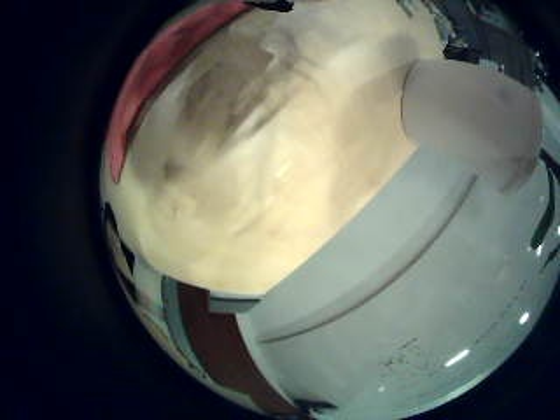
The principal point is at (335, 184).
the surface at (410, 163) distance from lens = 70.8 centimeters
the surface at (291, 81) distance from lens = 9.8 centimeters
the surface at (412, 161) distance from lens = 70.7 centimeters
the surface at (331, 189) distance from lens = 19.9 centimeters
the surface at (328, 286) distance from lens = 63.2 centimeters
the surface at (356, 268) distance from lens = 61.4 centimeters
